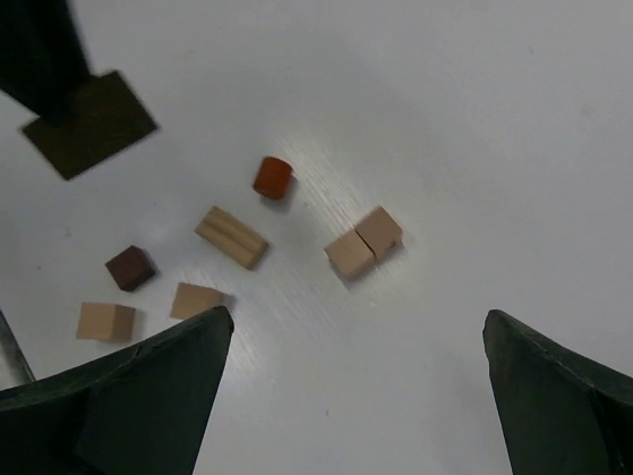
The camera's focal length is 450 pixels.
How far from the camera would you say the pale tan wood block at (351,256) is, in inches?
14.5 in
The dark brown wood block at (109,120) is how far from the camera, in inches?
7.6 in
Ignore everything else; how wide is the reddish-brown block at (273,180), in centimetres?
2.8 cm
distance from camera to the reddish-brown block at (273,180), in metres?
0.389 m
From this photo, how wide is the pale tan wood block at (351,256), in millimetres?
30 mm
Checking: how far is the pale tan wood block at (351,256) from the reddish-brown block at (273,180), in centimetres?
9.8 cm
